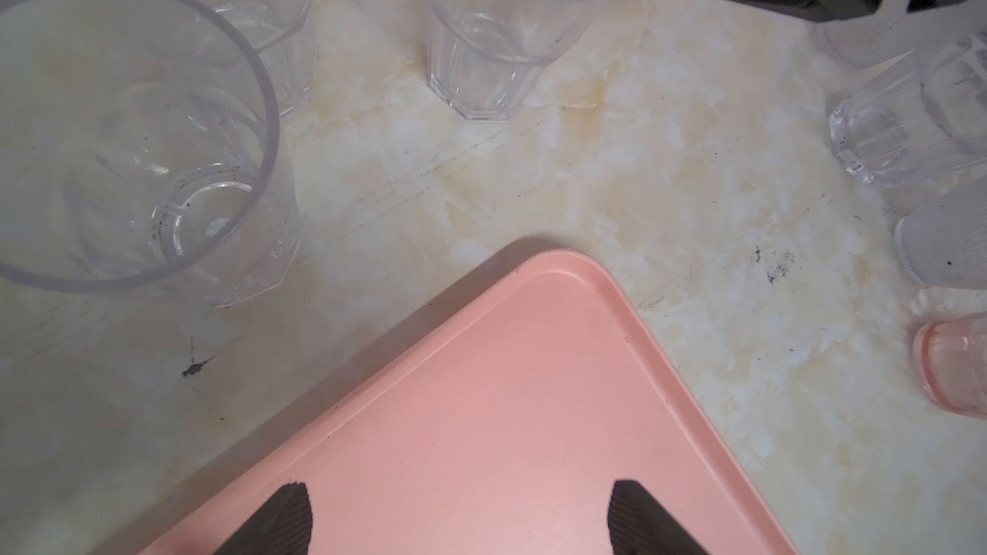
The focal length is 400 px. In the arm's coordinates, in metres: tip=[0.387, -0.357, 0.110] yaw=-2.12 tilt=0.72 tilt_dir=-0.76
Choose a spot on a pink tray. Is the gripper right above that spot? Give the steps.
Pink tray: pixel (459, 470)
Going straight down, the gripper lands at: (416, 449)
Gap right in the picture ≈ 0.021 m
Gap up in the picture ≈ -0.009 m
Picture right, in the arm's axes = (cos(yaw), sin(yaw)) = (cos(-2.12), sin(-2.12)) = (-0.522, -0.853)
Picture up, in the arm's axes = (-sin(yaw), cos(yaw)) = (0.853, -0.522)
Move = gap right × picture right + gap up × picture up = 0.021 × (-0.522, -0.853) + (-0.009) × (0.853, -0.522) = (-0.019, -0.013) m
New position = tip + move = (0.387, -0.357) + (-0.019, -0.013) = (0.368, -0.370) m
Length of the move = √((-0.019)² + (-0.013)²) = 0.023 m
Lined up (within 0.02 m)? 0.023 ≥ 0.02, so no
